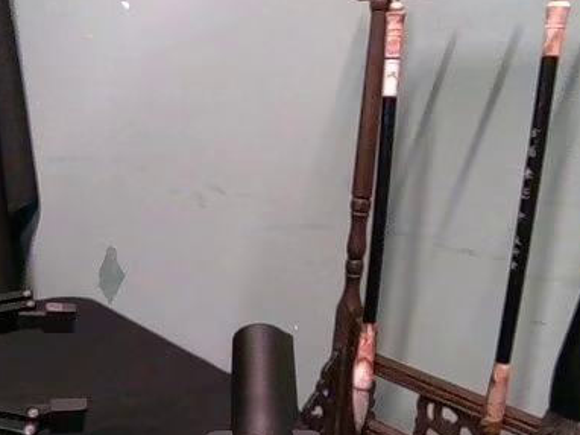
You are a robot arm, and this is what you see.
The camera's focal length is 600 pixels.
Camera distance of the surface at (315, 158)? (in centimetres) Its depth is about 49.4 centimetres.
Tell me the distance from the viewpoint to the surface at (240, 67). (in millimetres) Roughly 547 millimetres from the viewpoint.
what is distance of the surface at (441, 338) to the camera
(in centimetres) Depth: 42.3 centimetres.
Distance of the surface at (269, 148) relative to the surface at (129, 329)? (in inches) About 11.9 inches.
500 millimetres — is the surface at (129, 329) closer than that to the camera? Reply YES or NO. NO
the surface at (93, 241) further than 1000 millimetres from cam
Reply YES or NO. NO
